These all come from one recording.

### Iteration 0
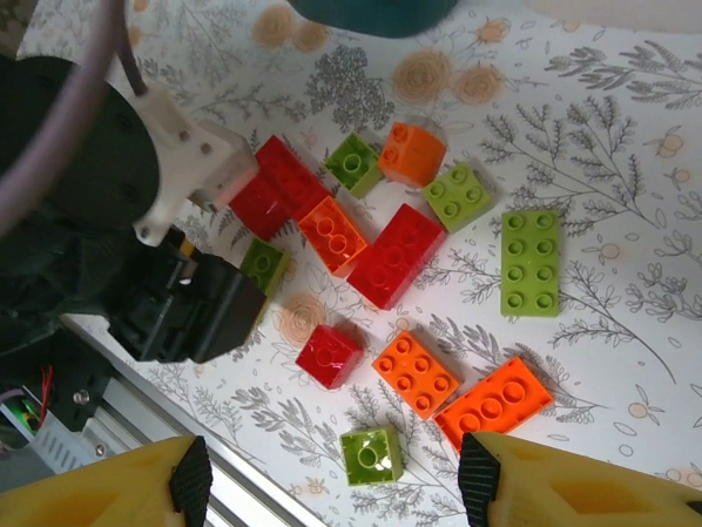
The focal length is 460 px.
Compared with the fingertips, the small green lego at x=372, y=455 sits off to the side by 1.0 inches right.
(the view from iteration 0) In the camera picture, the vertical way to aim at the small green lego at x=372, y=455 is down.

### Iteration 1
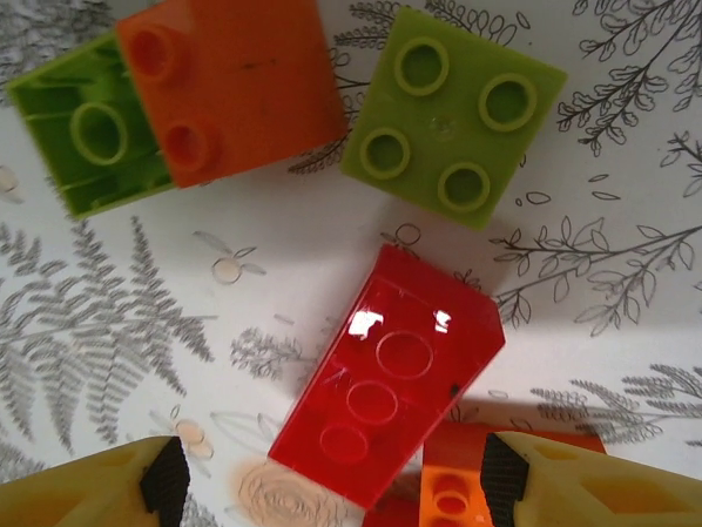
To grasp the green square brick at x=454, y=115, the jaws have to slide right.

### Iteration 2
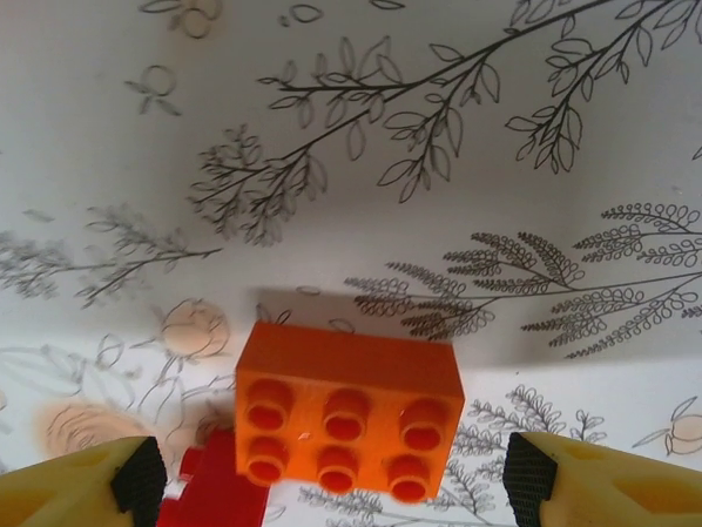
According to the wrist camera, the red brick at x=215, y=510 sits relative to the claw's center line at 0.9 inches down.
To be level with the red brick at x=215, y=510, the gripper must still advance 0.2 inches.
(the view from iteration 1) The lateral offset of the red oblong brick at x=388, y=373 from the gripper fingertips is 0.5 inches right.
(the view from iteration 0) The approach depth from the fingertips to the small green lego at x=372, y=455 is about 5.6 inches.

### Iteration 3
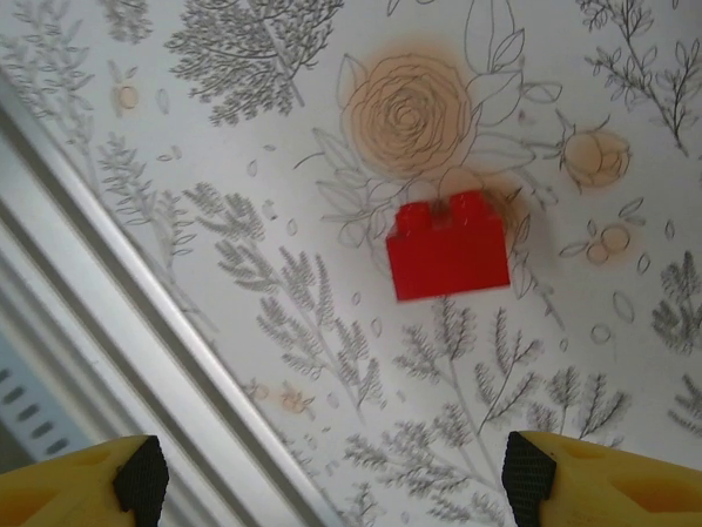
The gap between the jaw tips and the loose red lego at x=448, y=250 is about 2.4 inches.
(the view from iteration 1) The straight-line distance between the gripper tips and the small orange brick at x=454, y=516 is 1.9 inches.
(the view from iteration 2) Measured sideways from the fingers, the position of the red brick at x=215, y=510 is 1.1 inches left.
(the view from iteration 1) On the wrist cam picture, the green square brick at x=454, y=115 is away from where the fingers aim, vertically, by 2.5 inches up.
